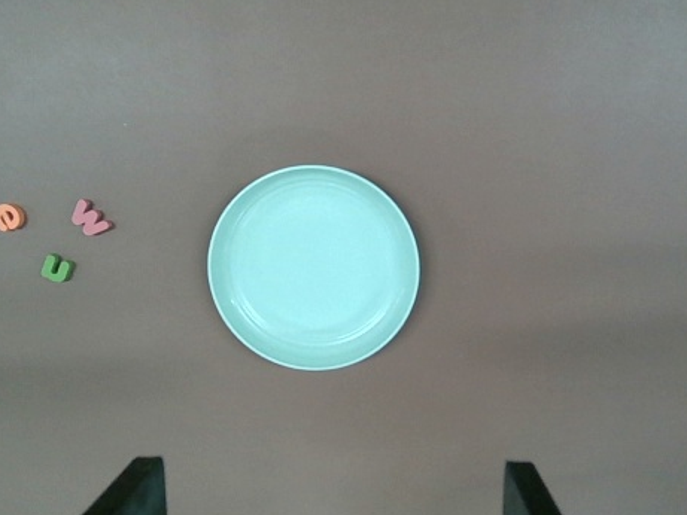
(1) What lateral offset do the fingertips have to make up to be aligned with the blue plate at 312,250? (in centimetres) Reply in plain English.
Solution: Lining my fingers up with the blue plate at 312,250 takes a sideways move of 4.9 centimetres left.
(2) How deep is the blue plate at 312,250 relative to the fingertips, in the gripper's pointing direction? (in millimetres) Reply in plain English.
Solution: Looking down the gripper's axis, the fingertips are behind the blue plate at 312,250 by 401 millimetres.
